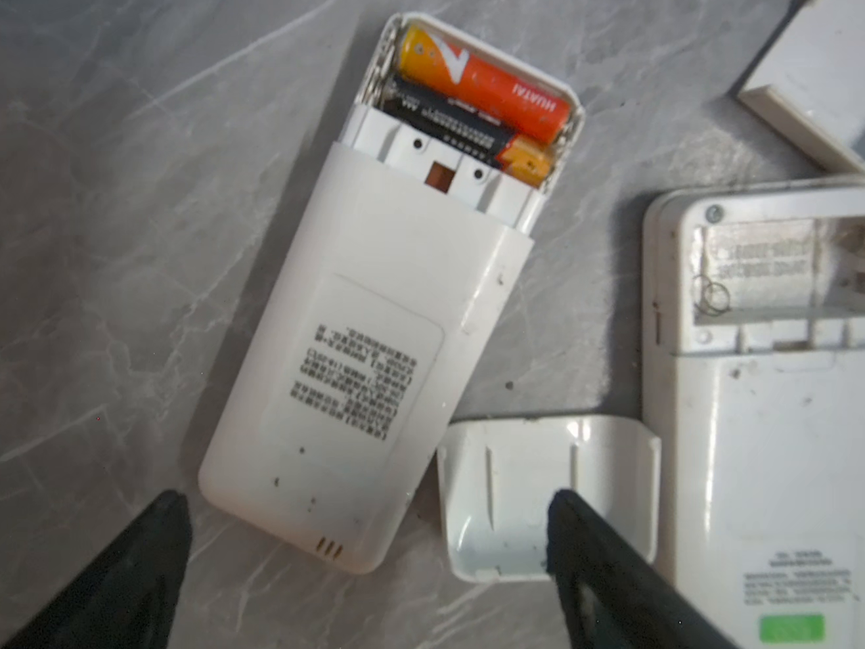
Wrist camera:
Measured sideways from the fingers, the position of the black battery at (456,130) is 22 millimeters right.
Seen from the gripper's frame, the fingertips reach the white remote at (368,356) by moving 1 millimeter right, 21 millimeters up and 25 millimeters forward.
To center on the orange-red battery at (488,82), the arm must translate right.
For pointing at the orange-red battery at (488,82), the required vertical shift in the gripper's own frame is up.
